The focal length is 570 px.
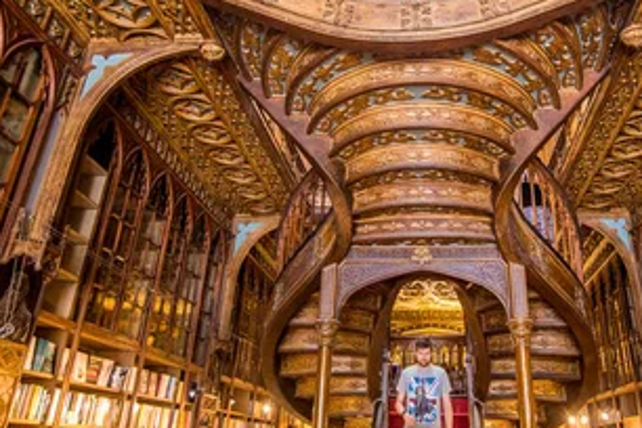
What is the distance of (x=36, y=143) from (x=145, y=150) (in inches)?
61.7

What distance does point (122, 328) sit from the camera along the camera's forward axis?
5449 millimetres

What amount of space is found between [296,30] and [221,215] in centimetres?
396

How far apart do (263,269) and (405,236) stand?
13.6 ft

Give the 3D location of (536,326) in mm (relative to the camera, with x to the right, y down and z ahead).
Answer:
(2062, 1057, 5340)

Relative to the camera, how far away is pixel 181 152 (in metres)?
6.21

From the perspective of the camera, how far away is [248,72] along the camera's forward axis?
4319mm

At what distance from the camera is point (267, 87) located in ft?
14.4

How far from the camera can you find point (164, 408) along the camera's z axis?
617 cm

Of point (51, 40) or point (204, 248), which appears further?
point (204, 248)

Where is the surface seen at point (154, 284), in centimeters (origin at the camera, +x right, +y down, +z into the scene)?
(-157, 65, 585)

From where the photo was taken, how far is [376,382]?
6057 millimetres

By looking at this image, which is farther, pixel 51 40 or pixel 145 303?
pixel 145 303

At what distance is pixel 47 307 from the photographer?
4.66 metres

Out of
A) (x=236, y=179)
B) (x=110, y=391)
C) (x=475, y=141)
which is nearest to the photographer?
(x=475, y=141)

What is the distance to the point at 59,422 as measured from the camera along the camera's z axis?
453cm

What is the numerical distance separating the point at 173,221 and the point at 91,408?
1.97 m

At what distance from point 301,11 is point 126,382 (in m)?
3.61

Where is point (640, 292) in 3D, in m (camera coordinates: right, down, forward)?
(3.81, 0.93, 6.46)

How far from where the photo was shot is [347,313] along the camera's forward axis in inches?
236

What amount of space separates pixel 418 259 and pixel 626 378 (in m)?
3.90

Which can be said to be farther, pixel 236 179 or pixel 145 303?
pixel 236 179

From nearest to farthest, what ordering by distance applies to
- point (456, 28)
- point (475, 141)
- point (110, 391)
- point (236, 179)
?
point (456, 28) < point (475, 141) < point (110, 391) < point (236, 179)
